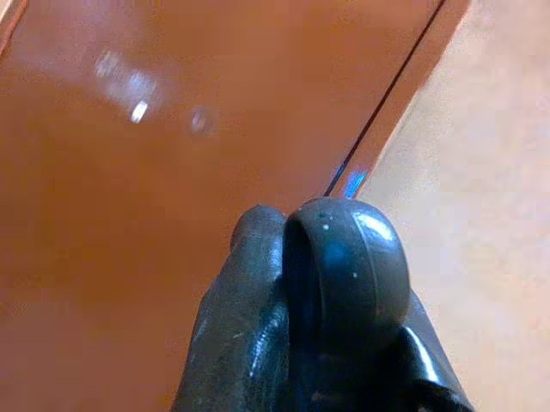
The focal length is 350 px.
The scene depth at pixel (461, 99) is 53.7 cm.
As the crow flies, pixel (392, 124) to pixel (496, 205) is 19.5 cm.
The Euclidean distance from pixel (370, 149) to pixel (313, 204) measures 53.2 cm.
